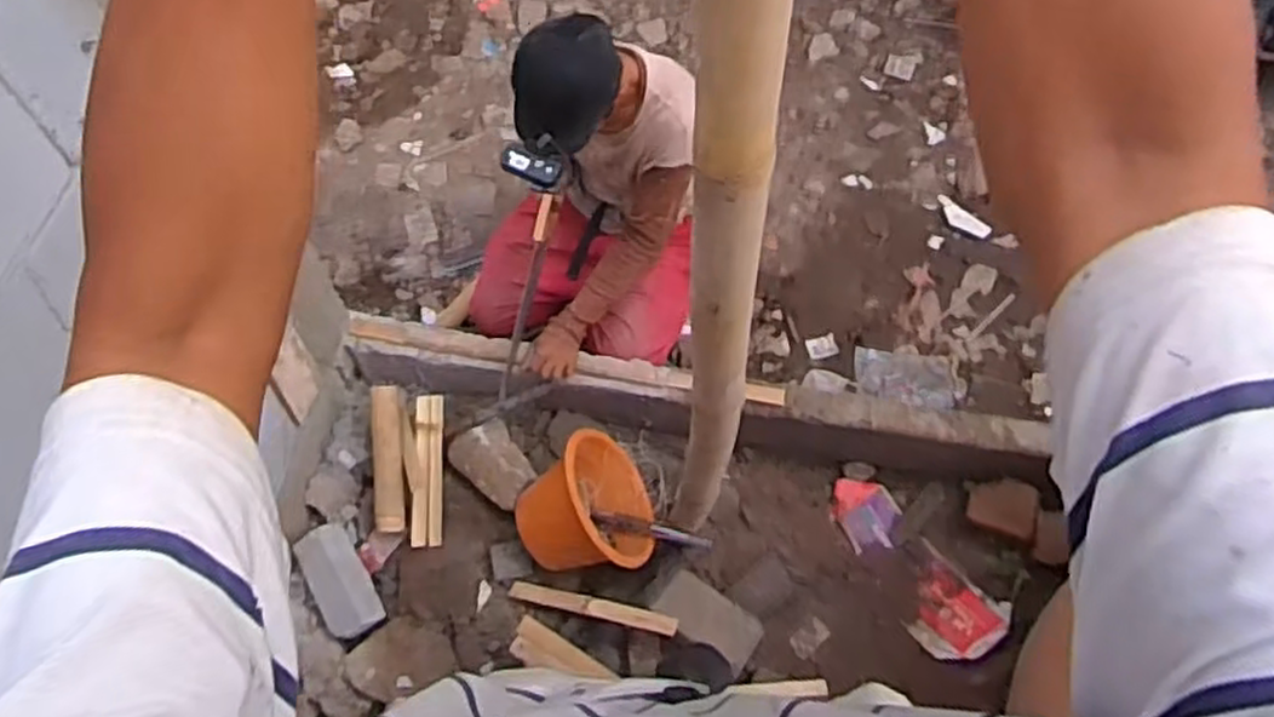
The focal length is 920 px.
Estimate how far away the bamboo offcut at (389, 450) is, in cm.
174.2
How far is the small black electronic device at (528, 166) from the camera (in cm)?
151.8
